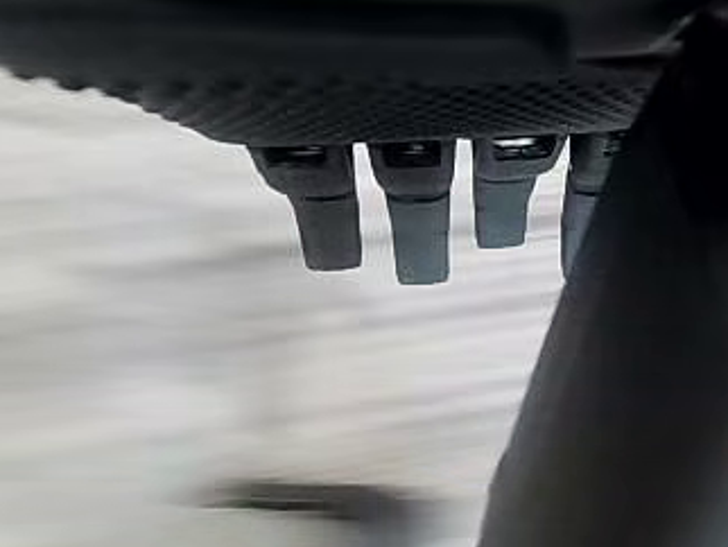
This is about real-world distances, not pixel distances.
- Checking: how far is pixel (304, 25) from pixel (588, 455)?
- 5.2 cm
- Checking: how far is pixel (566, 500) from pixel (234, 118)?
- 6.1 cm
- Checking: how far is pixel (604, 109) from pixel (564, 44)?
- 1.8 cm
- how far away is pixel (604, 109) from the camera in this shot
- 8.0 cm
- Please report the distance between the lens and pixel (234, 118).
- 9.0 cm
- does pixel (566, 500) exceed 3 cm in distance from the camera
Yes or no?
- yes
